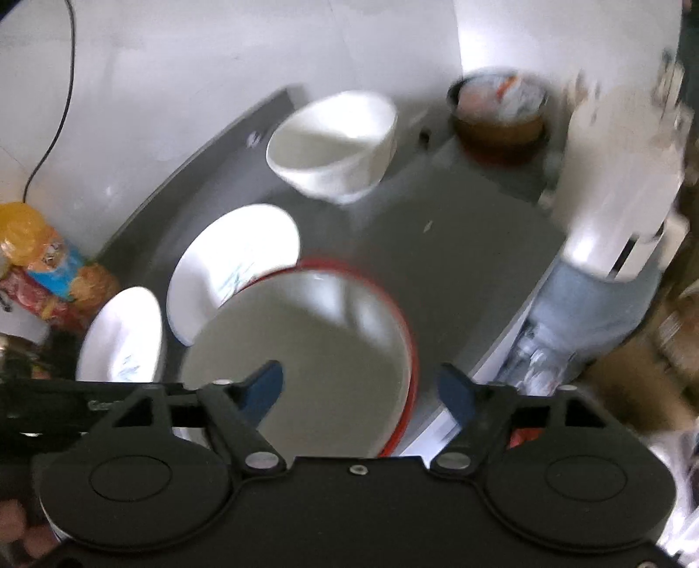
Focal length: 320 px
Along the camera's viewing axis, the spot at pixel (303, 88) is 21.1 in out.
The image puts the spot at pixel (202, 361) at a depth of 7.4 in.
The camera sees the spot at pixel (351, 199) at a depth of 13.5 in.
The distance from the camera to the spot at pixel (473, 150) is 25.0 in.
Comparing the spot at pixel (558, 131) and the spot at pixel (238, 244), the smaller distance from the camera belongs to the spot at pixel (238, 244).
In the real scene, the spot at pixel (238, 244) and the spot at pixel (304, 161) are separated by 5.4 in, point to point.
The spot at pixel (304, 161) lies at roughly 15.3 in from the camera.
Measured point to point, the spot at pixel (351, 199) and the spot at pixel (303, 88) are 14.2 in apart.
